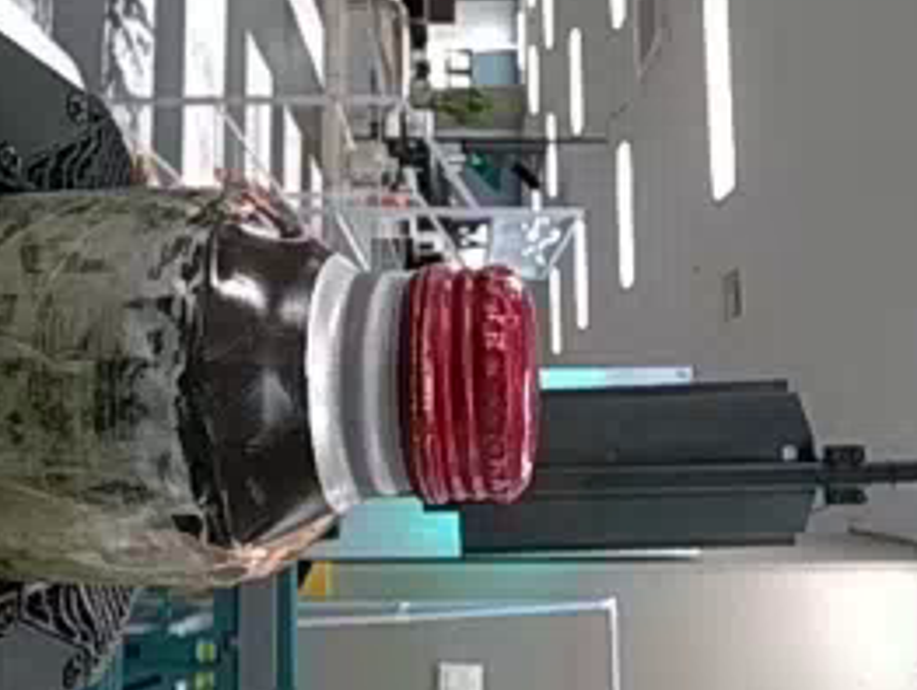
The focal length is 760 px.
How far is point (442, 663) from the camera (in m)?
2.233
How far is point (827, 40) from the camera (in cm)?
334.9
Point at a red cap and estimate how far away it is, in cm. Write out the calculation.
Pixel: (470, 404)
Edges: (470, 271), (470, 499)
Span in the image = 499 - 271 = 228 px
True span ≈ 3.9 cm
Distance = focal length * true span / span in the image = 760 * 3.9 / 228 = 13.0 cm
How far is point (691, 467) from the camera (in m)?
1.457
